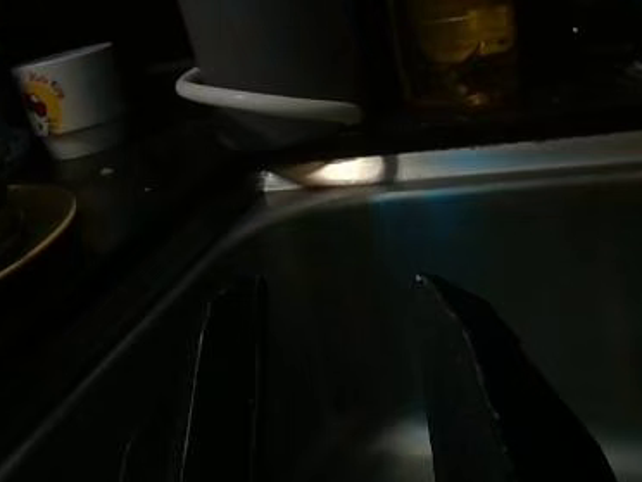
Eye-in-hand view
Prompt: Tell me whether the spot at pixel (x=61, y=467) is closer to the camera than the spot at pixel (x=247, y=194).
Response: Yes.

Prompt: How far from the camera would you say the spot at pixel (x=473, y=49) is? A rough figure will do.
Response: Approximately 446mm.

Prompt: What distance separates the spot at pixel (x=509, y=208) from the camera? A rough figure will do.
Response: Approximately 409mm.

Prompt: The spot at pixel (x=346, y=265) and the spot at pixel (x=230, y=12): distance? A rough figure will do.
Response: Approximately 170mm.

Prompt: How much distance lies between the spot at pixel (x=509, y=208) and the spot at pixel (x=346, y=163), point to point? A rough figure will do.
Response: Approximately 106mm.

